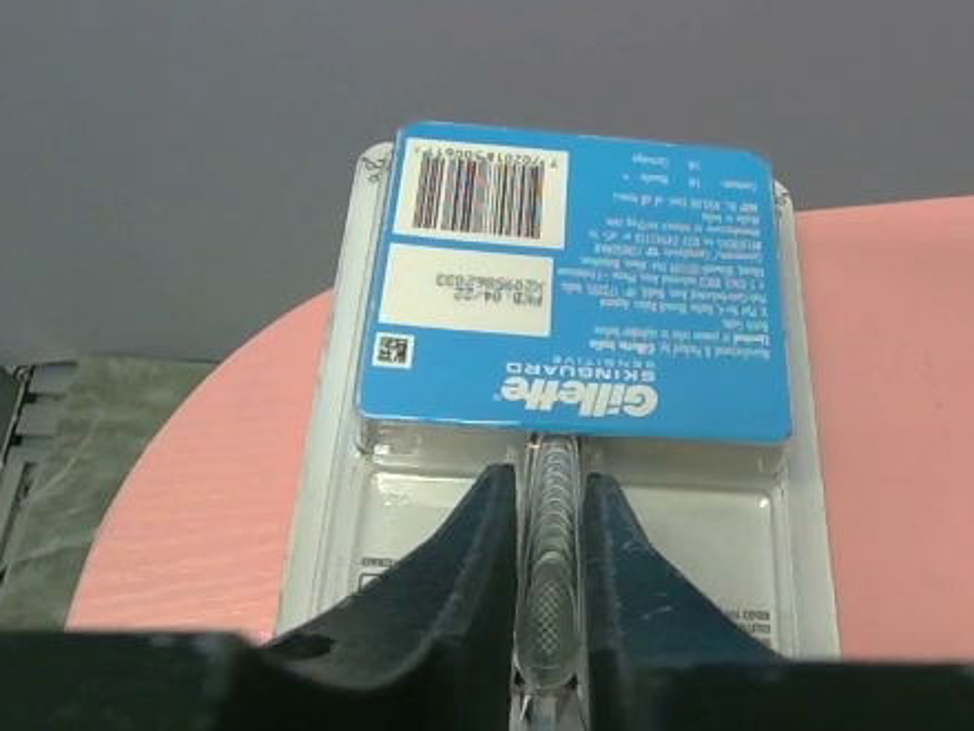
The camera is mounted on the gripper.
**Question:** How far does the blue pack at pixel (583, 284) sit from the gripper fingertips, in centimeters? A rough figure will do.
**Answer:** 4 cm

